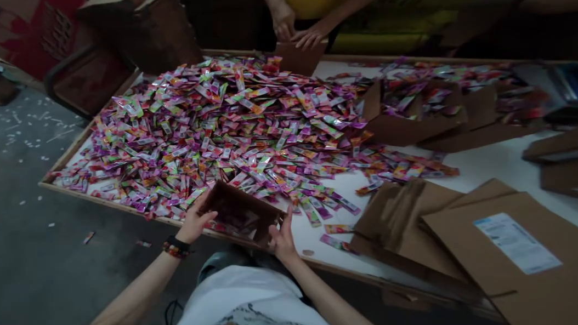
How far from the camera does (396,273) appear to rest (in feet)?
2.097

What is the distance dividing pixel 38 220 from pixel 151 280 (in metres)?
1.853

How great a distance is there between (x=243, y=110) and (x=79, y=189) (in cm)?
81.9

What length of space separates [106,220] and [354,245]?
62.62 inches

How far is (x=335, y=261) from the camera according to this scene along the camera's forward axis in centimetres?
60.0

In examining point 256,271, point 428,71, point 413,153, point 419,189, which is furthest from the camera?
point 428,71

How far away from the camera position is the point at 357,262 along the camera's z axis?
24.38 inches

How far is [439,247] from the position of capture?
524 millimetres

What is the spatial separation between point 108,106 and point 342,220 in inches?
47.79

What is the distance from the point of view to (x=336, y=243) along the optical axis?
2.049ft

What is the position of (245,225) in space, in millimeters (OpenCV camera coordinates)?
(-146, 288, 569)

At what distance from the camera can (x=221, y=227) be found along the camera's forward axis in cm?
54.3

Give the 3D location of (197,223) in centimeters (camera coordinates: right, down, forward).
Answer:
(-18.8, 17.3, 31.6)

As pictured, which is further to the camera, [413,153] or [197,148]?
[413,153]

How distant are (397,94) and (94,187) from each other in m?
1.227

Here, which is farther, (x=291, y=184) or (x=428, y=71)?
(x=428, y=71)

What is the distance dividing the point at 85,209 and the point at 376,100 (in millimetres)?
1958

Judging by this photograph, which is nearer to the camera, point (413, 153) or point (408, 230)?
point (408, 230)

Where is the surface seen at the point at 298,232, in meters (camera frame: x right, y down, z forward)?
(0.021, 0.308, 0.614)

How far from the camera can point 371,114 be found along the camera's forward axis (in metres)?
0.685

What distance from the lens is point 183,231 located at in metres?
0.306

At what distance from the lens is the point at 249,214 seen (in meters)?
0.589

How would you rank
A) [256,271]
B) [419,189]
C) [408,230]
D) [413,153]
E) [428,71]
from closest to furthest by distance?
[256,271] → [408,230] → [419,189] → [413,153] → [428,71]
